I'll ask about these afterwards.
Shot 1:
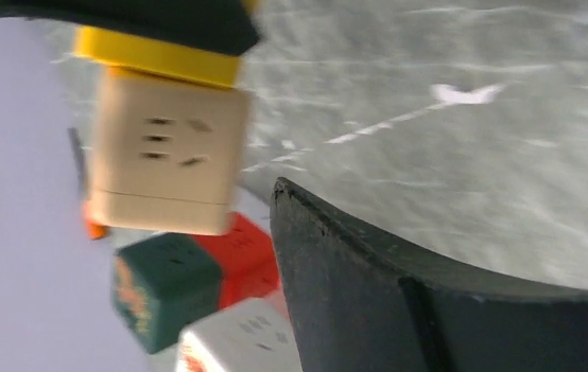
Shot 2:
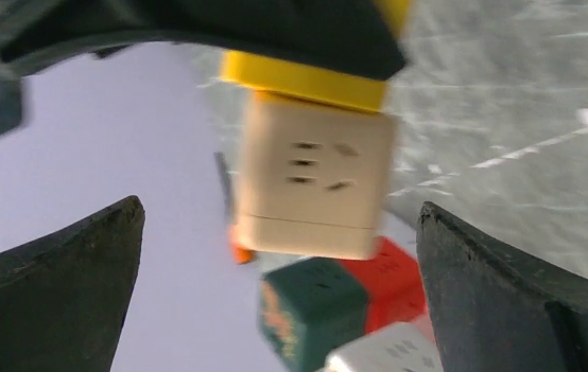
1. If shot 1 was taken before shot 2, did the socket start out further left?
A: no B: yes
B
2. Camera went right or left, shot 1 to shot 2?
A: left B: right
A
